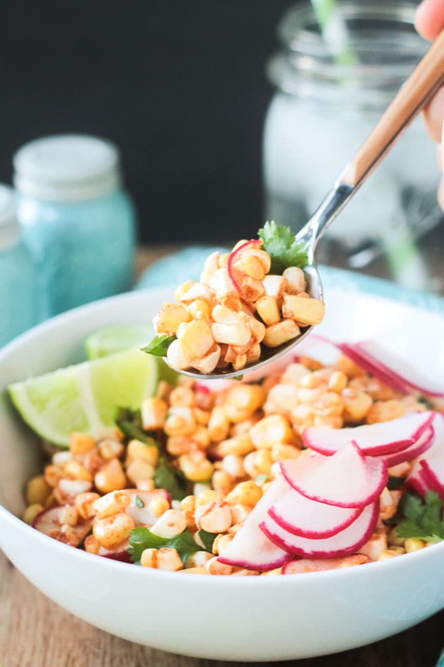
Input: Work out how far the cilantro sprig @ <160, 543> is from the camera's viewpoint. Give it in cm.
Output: Approximately 35.3 cm
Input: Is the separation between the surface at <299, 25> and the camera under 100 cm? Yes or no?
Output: Yes
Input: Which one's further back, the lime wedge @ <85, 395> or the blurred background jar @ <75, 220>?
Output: The blurred background jar
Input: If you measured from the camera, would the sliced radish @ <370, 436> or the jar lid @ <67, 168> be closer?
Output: The sliced radish
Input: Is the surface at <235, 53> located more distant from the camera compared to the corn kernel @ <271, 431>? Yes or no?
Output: Yes
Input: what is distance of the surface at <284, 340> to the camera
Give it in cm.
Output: Approximately 35.8 cm
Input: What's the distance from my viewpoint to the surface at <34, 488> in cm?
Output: Approximately 39.6 cm
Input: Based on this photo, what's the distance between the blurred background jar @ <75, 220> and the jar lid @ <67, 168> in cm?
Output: Approximately 2.2 cm
